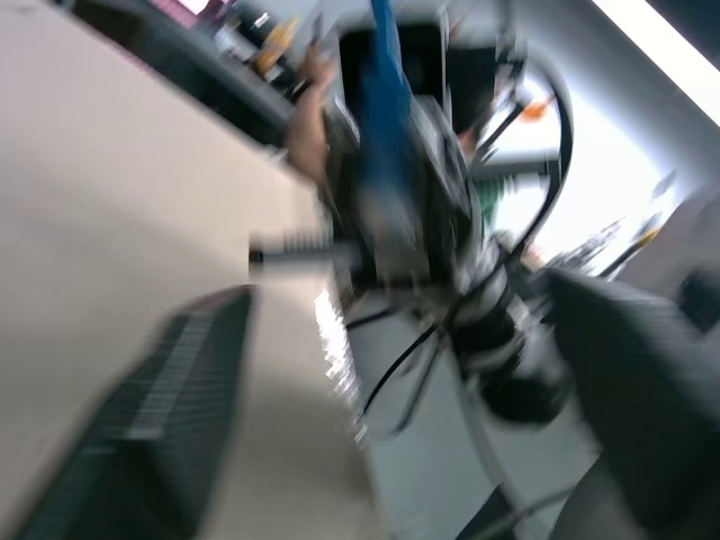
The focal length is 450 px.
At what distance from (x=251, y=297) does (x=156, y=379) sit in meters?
0.038

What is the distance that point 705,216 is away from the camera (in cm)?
29.1

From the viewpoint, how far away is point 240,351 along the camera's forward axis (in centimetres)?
8.7

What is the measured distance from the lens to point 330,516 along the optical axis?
0.709ft

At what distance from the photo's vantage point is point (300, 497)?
0.215m

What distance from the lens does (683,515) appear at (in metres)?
0.063

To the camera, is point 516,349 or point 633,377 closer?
point 633,377

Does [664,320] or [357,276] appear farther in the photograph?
[357,276]

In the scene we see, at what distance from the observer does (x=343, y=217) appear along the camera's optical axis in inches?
6.70

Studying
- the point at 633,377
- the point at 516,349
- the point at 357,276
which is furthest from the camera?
the point at 516,349

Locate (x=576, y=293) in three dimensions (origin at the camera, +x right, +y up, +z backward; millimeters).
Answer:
(44, -4, -89)

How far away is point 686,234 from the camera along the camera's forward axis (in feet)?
0.978

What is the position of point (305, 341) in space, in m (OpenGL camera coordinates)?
(-0.040, -0.052, -0.329)

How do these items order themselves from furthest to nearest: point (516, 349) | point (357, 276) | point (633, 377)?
point (516, 349), point (357, 276), point (633, 377)

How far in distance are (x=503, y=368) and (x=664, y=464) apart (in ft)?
0.910

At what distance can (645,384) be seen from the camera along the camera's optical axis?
6.7 centimetres

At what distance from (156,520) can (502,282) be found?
26.3 cm

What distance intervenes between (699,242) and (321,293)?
286mm

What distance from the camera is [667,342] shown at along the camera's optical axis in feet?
0.220

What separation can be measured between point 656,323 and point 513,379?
281 mm

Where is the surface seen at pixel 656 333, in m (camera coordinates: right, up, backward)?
(0.047, -0.010, -0.069)

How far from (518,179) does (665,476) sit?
0.470 ft
